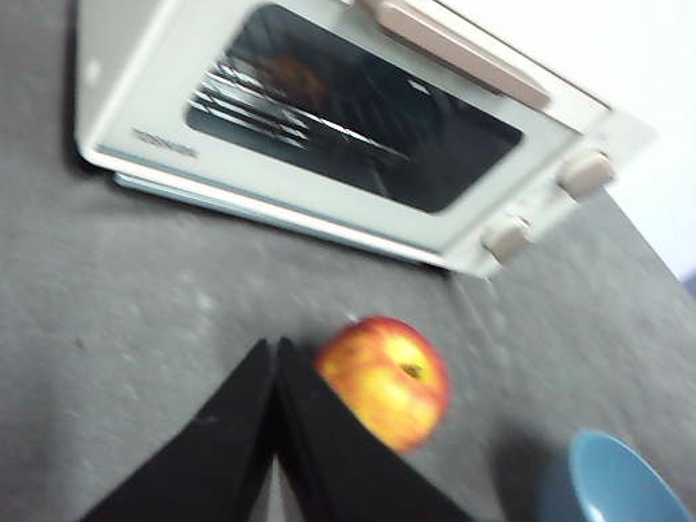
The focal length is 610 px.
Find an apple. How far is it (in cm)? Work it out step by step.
Location: (380, 365)
Opposite edges: (345, 327), (435, 425)
Apparent size = sqrt((435 - 345)**2 + (425 - 327)**2) = 133 px
Actual size ~ 6.9 cm
Distance from the camera = focal length * actual size / apparent size = 610 * 6.9 / 133 = 31.6 cm
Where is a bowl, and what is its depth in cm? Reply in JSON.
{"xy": [598, 486], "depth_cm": 42.5}
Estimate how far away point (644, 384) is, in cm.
65.2
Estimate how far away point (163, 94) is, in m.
0.331
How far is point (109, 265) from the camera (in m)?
0.345
